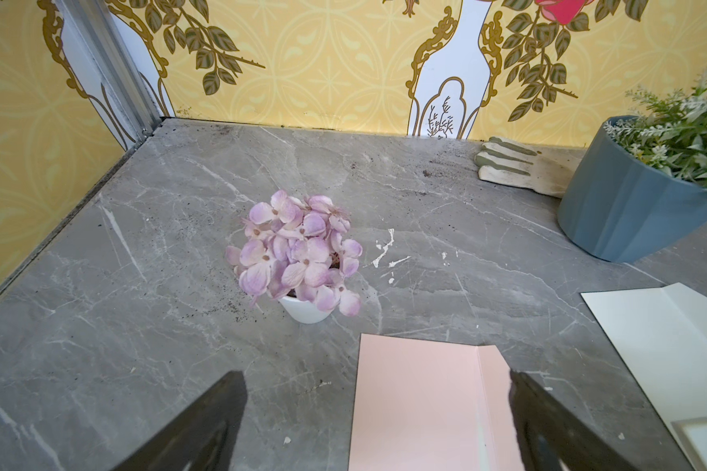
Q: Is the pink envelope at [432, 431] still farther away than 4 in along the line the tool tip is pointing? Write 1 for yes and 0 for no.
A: 0
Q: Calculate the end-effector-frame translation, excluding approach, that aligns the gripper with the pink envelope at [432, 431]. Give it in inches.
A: 1.9 in to the right; 5.3 in down
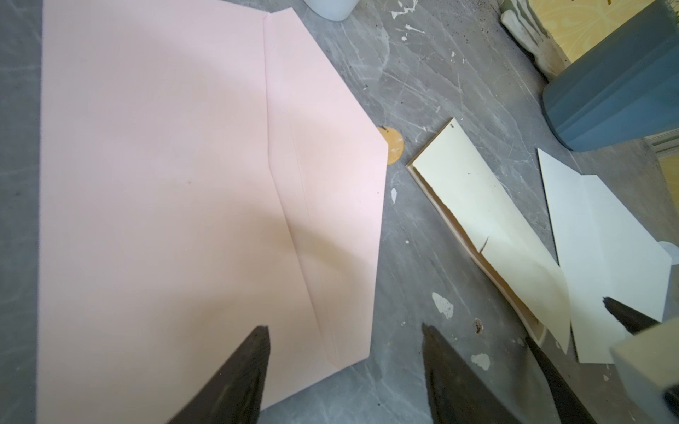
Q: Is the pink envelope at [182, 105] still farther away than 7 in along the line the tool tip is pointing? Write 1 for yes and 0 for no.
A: 0
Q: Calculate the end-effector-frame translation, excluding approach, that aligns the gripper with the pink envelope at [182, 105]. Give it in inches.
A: 3.4 in to the left; 3.0 in up
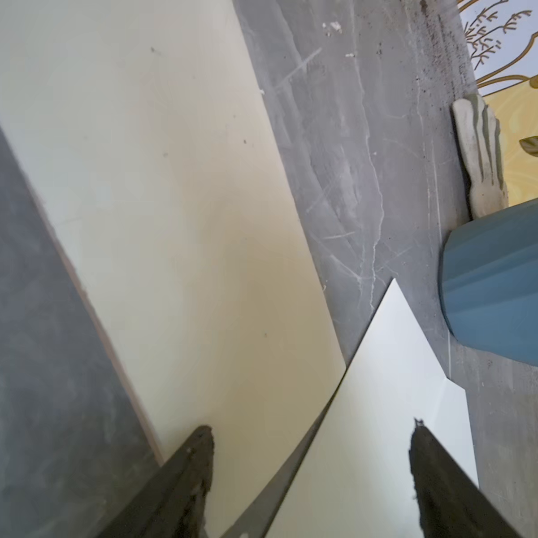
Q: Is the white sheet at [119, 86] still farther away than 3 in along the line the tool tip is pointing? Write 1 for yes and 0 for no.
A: 0
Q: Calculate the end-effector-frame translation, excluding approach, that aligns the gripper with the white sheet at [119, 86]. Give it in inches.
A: 2.6 in to the left; 3.7 in up
